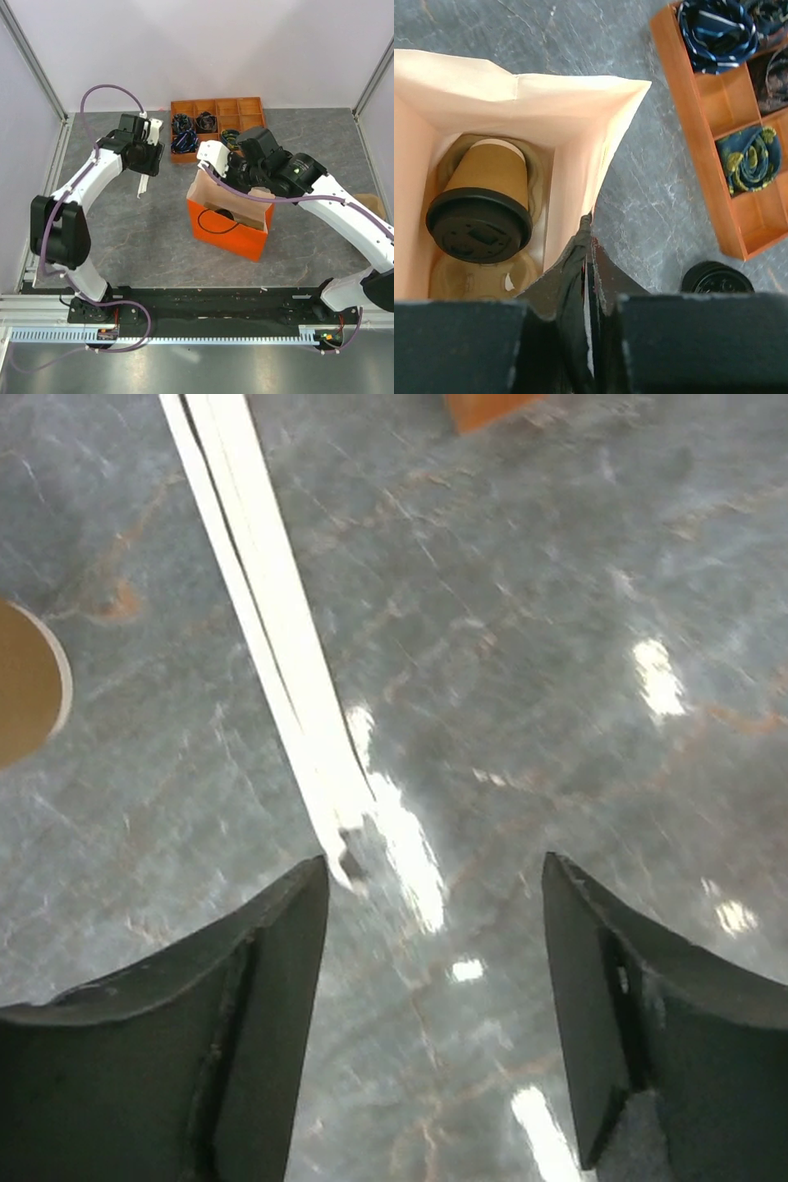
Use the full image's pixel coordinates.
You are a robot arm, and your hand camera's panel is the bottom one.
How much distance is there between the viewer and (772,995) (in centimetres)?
6.8

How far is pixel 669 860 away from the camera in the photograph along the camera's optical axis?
10.40 inches

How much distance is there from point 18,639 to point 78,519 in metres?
0.053

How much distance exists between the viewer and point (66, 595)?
0.255 m

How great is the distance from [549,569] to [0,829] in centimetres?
25.0

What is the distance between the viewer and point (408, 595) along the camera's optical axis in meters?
0.245

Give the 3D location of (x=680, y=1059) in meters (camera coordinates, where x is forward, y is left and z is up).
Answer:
(0.063, -0.029, -0.028)

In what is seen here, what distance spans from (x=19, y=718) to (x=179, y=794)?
65 millimetres

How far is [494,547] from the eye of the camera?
0.782 ft

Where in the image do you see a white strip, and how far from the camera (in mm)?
(276, 640), 252 mm

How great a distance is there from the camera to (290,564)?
0.245 metres

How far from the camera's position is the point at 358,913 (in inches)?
11.05

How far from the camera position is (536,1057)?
11.55 inches

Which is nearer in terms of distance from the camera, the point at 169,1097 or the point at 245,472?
the point at 169,1097

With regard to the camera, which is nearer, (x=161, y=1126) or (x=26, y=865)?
(x=161, y=1126)

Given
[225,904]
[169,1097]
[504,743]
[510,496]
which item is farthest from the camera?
[225,904]

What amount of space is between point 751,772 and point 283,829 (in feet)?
0.639

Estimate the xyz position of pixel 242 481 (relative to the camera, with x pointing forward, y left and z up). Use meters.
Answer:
(0.238, 0.055, 0.112)
